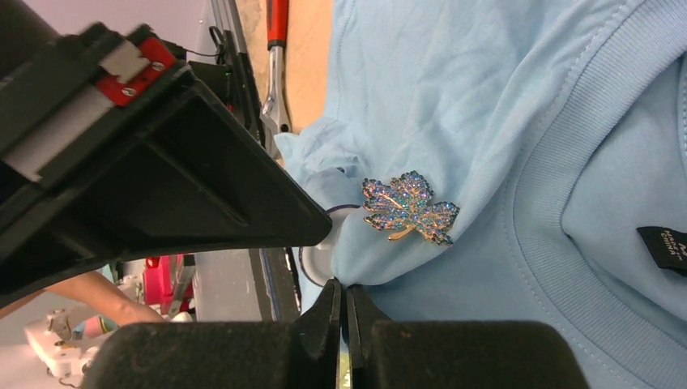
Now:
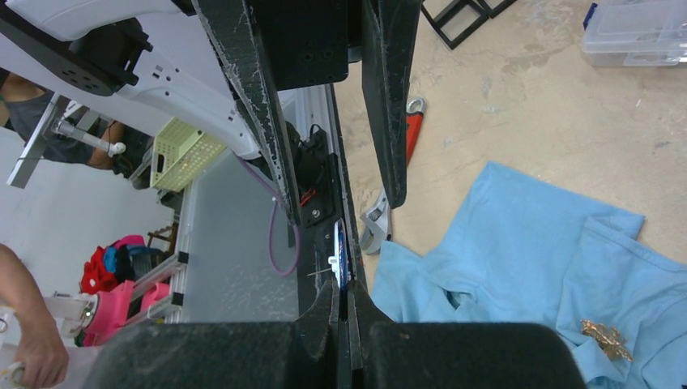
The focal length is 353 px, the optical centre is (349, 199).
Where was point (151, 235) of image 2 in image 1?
hidden
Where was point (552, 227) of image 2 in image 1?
[427, 14]
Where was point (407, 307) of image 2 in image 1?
hidden
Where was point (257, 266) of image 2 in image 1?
hidden
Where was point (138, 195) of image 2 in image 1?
hidden
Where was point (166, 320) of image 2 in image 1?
[192, 280]
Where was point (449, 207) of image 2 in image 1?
[326, 56]
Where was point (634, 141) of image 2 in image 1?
out of view
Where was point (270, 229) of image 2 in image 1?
hidden
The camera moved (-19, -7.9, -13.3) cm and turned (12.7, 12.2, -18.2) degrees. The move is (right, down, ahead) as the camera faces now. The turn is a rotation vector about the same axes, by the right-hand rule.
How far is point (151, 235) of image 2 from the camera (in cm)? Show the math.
Same point in image 1: hidden, so can't triangulate
Depth ≈ 270.0 cm
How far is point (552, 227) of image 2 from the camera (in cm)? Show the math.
Same point in image 1: (427, 14)
Lens distortion: small
Corrected for the turn = (427, 14) rotated by (-12.7, -12.2, 18.2) degrees = (385, 126)
Shift in x = 385 - 552 = -167 px
Pixels from centre = 385 - 349 = 36 px
Depth = (focal length * move right - pixels from centre * move ahead) / shift = (353 * (-19) - 36 * (-13.3)) / (-167) = (-6707 - (-478.8)) / (-167) = -6228.2 / (-167) = 37.3 cm
